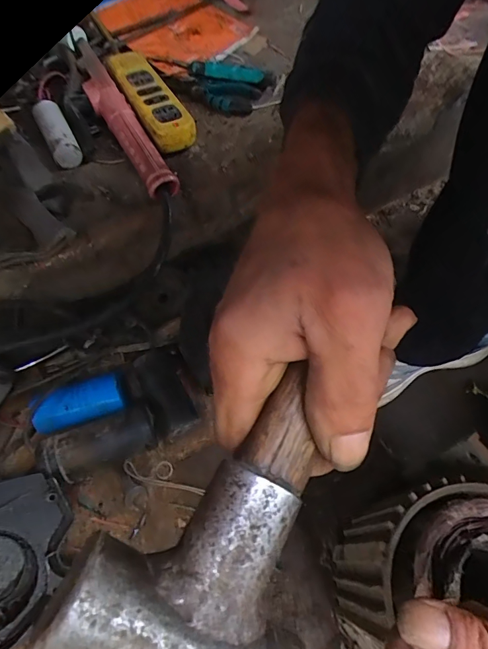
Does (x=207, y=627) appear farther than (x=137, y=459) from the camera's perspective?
No

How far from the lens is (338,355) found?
0.137 meters

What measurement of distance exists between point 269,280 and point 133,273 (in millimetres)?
379

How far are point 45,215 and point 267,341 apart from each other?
0.391m

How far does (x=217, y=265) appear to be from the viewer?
0.518m

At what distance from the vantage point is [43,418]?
0.439 meters

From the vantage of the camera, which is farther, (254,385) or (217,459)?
(217,459)

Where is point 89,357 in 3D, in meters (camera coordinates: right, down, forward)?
(-0.193, 0.042, 0.475)

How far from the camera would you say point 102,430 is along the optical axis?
1.373 feet

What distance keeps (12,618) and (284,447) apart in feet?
1.371

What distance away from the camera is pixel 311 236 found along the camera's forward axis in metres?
0.146

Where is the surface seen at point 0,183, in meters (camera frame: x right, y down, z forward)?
(-0.267, -0.155, 0.418)

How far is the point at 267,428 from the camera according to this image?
149mm

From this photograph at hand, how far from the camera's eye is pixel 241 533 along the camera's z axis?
133mm

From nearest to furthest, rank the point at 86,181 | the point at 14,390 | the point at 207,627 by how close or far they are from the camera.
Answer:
the point at 207,627 < the point at 14,390 < the point at 86,181

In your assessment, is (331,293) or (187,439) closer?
(331,293)

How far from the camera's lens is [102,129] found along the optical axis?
537 mm

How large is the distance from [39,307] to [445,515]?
1.414ft

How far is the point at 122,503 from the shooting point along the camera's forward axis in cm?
44.0

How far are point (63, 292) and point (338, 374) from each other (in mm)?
410

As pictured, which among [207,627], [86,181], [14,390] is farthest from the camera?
[86,181]

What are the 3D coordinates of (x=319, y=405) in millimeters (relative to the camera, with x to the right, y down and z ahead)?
(28, 31, 143)

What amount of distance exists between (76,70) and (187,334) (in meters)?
0.437
